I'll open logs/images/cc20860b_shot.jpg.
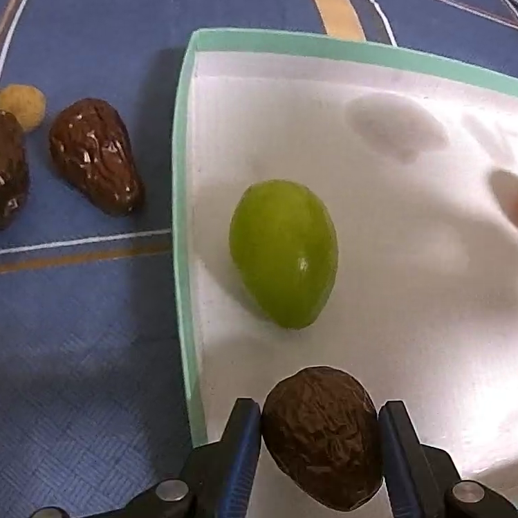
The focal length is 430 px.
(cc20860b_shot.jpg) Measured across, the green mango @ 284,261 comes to 4 centimetres.
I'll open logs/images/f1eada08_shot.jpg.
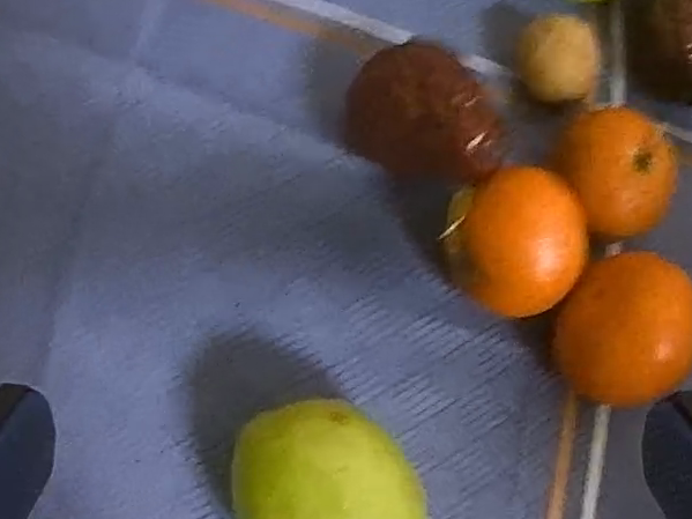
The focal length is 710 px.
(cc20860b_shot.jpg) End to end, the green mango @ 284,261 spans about 5 centimetres.
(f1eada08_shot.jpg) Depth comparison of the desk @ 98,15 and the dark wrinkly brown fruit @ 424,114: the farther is the desk.
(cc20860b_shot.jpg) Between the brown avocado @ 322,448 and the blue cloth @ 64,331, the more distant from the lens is the blue cloth.
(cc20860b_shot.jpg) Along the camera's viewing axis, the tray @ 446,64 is 21 centimetres out.
